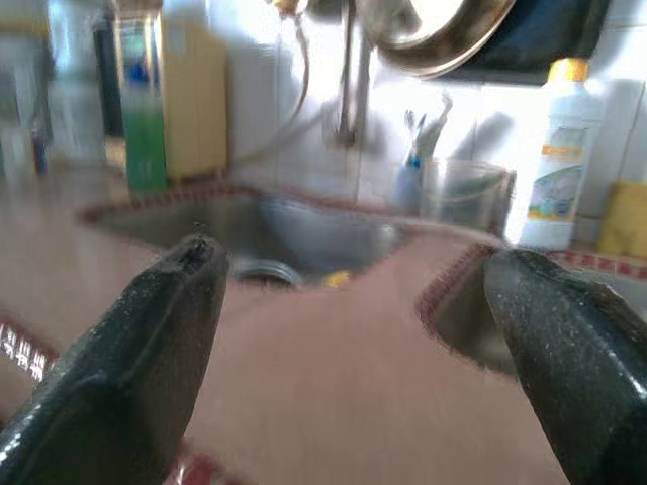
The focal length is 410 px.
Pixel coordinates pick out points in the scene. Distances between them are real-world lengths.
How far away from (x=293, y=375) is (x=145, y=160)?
544mm

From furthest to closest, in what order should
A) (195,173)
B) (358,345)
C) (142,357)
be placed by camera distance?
(195,173) → (358,345) → (142,357)

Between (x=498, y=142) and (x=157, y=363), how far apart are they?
63.7cm

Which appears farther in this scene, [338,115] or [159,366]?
[338,115]

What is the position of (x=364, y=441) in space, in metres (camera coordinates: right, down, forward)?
(0.021, 0.099, 0.195)

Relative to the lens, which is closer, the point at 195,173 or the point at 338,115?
the point at 338,115

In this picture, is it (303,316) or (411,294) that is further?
(411,294)

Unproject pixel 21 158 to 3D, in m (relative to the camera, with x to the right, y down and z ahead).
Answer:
(-0.504, -0.133, 0.680)

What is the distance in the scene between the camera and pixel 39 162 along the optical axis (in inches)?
28.04

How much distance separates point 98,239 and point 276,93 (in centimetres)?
47.8

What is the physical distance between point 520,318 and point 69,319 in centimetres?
30.1

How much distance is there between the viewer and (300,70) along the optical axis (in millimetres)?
757

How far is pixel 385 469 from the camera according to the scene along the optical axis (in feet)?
0.592

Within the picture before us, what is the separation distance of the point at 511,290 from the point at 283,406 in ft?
0.529

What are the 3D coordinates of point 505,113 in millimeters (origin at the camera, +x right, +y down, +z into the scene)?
(271, -181, 589)

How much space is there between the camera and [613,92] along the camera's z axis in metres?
0.515

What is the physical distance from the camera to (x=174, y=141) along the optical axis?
0.738 meters

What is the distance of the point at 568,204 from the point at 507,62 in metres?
0.205

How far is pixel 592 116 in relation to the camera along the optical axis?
0.466 m

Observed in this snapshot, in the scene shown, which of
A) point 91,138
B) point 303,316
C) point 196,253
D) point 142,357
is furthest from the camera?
point 91,138

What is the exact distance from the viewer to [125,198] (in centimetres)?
64.8

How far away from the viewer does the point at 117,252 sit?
41.7 centimetres

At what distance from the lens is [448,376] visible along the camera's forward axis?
0.816 feet
